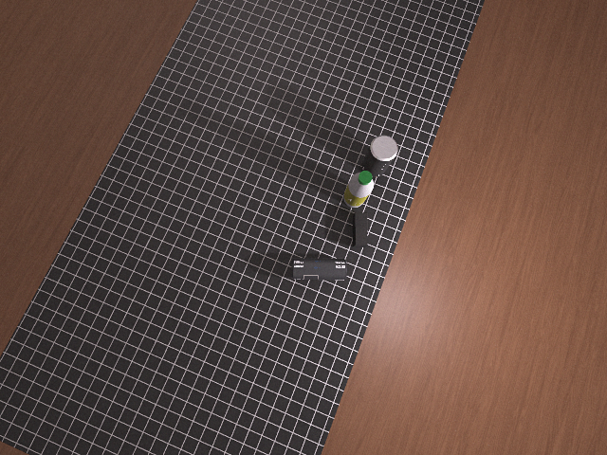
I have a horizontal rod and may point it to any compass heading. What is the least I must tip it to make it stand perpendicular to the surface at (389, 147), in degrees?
90
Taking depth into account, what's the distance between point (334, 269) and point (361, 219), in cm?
15
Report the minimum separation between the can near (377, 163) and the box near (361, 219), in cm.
11
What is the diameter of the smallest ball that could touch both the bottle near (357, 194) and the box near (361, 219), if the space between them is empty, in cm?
2
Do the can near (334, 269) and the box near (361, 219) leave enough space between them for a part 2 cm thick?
yes
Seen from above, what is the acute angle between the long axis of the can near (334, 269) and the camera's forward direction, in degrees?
87
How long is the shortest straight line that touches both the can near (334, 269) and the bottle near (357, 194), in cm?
14
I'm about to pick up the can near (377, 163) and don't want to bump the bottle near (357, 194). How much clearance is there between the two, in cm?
4
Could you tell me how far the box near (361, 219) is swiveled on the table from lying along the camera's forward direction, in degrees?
3
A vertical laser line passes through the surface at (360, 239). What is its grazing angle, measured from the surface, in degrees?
89
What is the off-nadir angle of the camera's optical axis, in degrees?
11
